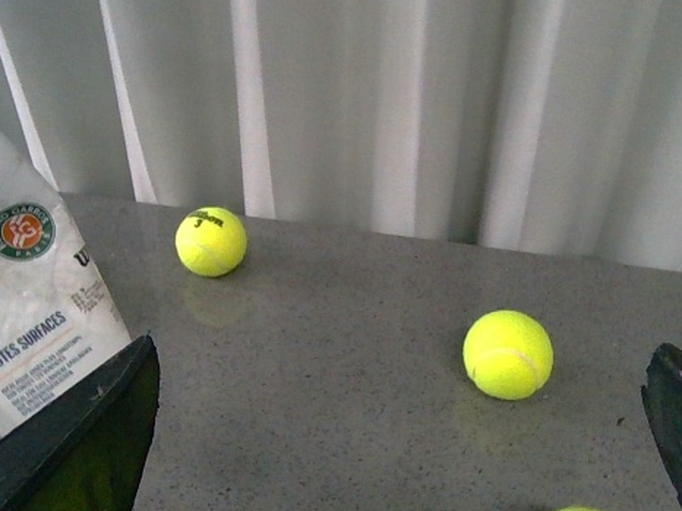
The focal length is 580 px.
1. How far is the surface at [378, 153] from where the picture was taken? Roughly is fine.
approx. 63 centimetres
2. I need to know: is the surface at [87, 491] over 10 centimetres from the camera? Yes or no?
no
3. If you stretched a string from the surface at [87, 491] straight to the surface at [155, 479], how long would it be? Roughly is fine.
approx. 36 centimetres
